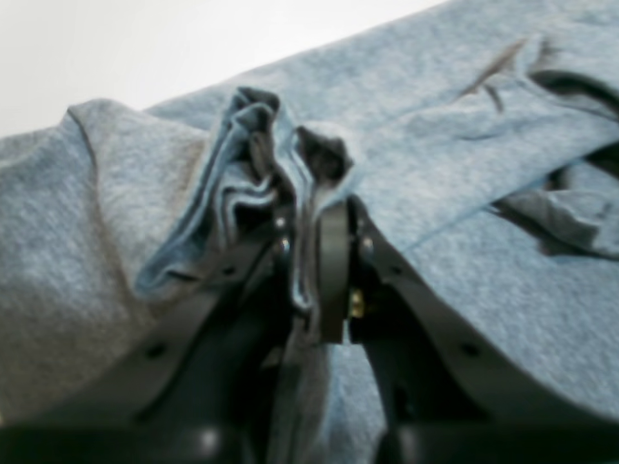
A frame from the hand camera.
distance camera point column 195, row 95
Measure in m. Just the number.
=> 0.158
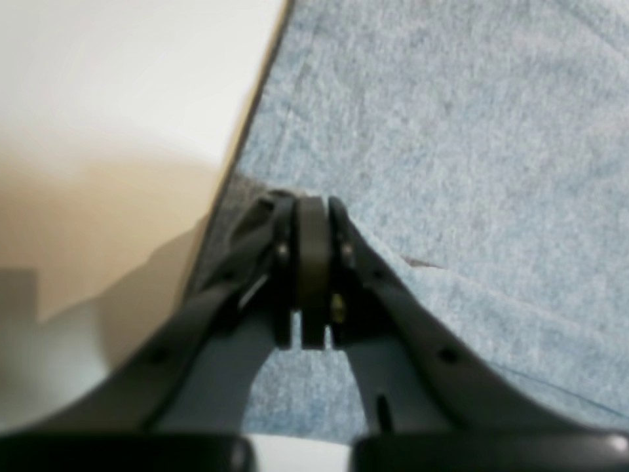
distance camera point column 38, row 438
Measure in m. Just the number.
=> 0.040
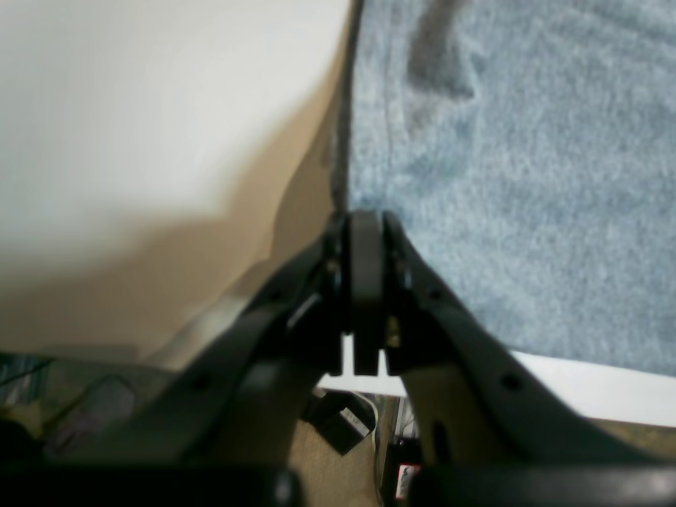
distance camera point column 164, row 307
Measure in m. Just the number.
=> 0.157
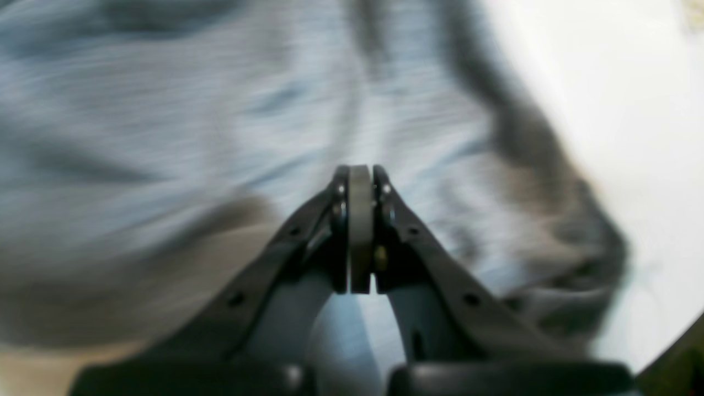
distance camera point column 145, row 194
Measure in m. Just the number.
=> 0.159
